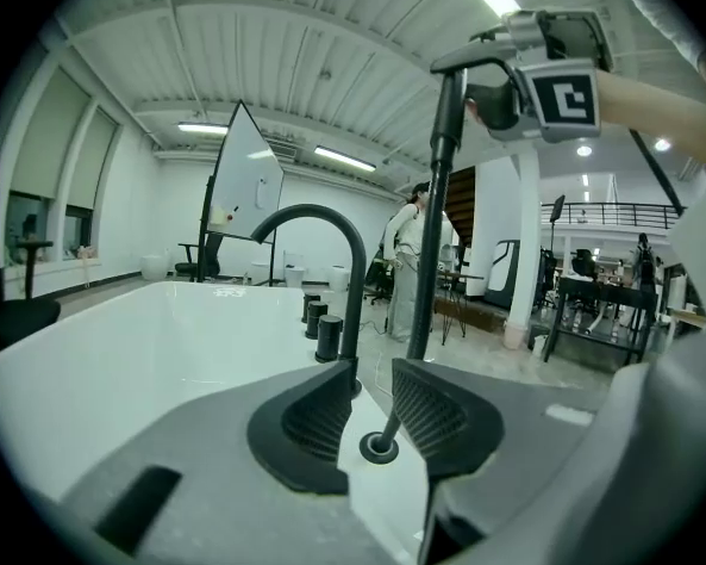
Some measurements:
Query: What is the depth value of point (399, 198)? Spell it out.
Result: Fifteen feet.
Query: How far into the scene is point (366, 212), counting from the camera? Spell it out.
Result: Fifteen feet.
Query: From where the camera stands, is point (369, 202) or point (464, 300) closer?
Result: Point (464, 300).
